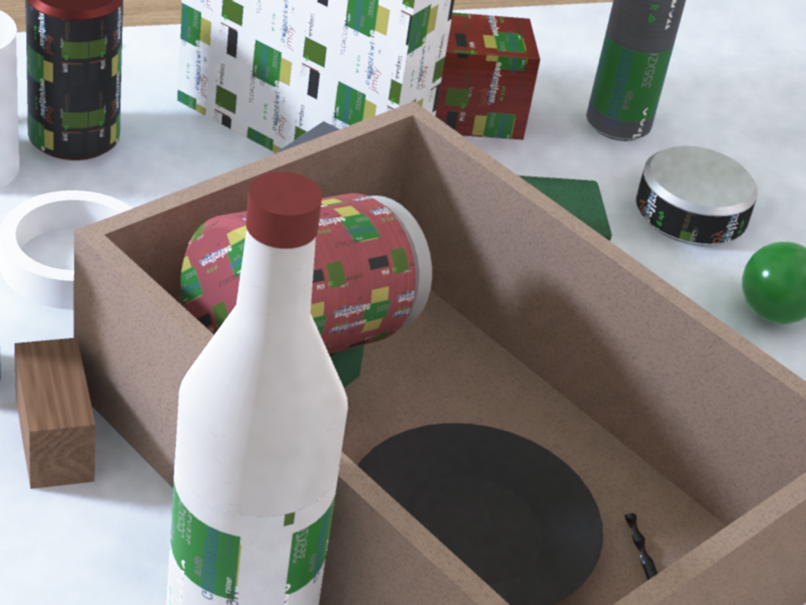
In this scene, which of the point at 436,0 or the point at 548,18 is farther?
the point at 548,18

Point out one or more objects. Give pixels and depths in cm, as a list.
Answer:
- can (74, 76): 112.9 cm

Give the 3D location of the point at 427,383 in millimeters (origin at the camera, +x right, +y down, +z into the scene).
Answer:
(16, 51, 1039)

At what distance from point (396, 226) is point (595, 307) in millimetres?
137

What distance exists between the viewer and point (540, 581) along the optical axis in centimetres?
90.9

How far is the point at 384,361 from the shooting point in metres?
1.05

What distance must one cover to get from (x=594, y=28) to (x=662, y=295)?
53.1 cm

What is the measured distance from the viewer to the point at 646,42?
4.042 ft

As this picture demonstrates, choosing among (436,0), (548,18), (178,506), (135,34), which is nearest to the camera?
(178,506)

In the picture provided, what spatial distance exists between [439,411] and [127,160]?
325 millimetres

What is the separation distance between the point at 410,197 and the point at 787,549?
36.4 cm

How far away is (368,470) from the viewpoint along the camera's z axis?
952 millimetres

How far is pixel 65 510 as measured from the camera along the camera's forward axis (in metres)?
0.92

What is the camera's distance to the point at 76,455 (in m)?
0.93

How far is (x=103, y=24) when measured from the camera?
1.11 m

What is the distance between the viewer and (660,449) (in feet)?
3.27

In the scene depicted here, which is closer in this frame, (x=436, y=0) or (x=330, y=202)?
(x=330, y=202)

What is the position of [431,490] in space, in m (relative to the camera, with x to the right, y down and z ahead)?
(0.017, 0.110, 0.962)
